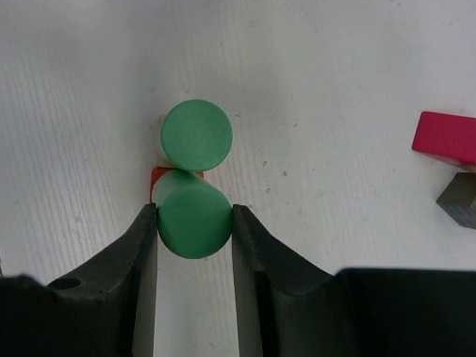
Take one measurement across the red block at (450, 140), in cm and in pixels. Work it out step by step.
True span ≈ 3.2 cm
Opposite edges: (445, 161), (457, 115)
Apparent span = √((457 − 445)² + (161 − 115)²) = 48 px
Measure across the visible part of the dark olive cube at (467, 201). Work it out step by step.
True span ≈ 3.8 cm
Opposite edges: (467, 172), (467, 227)
Apparent span = 227 − 172 = 55 px
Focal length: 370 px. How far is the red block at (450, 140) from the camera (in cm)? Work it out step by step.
Distance from the camera = focal length × true span ÷ apparent span = 370 × 3.2 ÷ 48 = 24.7 cm
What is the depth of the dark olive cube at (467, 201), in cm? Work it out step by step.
Distance from the camera = focal length × true span ÷ apparent span = 370 × 3.8 ÷ 55 = 25.6 cm
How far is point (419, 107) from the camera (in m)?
0.260
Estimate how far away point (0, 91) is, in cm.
21.8
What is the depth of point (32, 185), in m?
0.221
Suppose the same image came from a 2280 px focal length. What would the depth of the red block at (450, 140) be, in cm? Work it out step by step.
Distance from the camera = focal length × true span ÷ apparent span = 2280 × 3.2 ÷ 48 = 152.0 cm
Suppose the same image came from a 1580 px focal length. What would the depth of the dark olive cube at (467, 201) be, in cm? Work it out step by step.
Distance from the camera = focal length × true span ÷ apparent span = 1580 × 3.8 ÷ 55 = 109.2 cm
